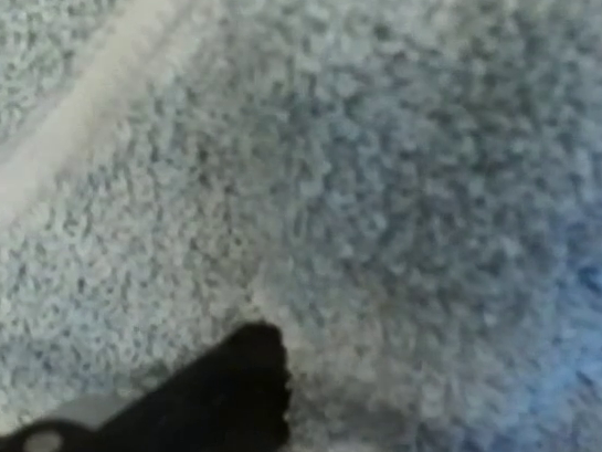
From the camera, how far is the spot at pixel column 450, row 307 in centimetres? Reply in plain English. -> About 13.1 centimetres.
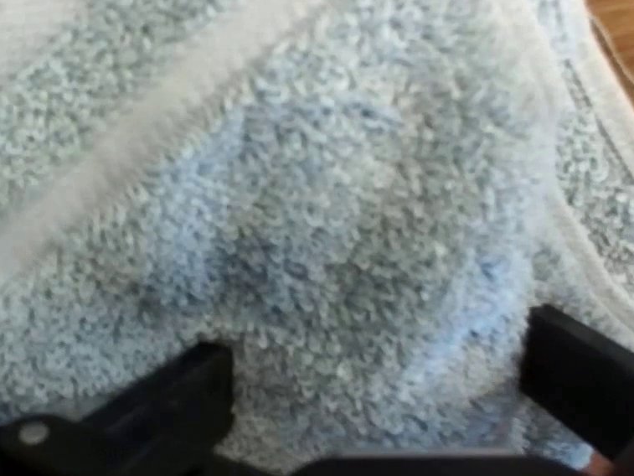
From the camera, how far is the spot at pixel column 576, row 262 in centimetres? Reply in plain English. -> About 14.8 centimetres.
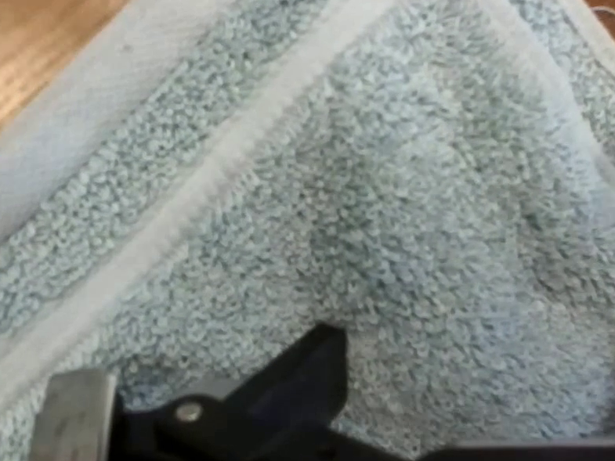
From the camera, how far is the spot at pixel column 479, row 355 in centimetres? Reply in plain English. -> About 13.6 centimetres.
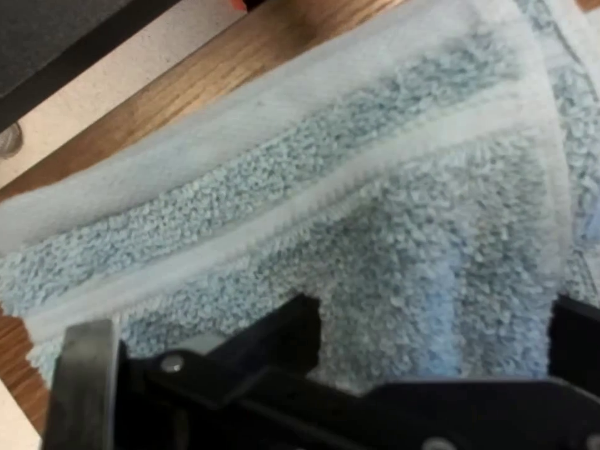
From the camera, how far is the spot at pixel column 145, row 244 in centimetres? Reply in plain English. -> About 14.6 centimetres.
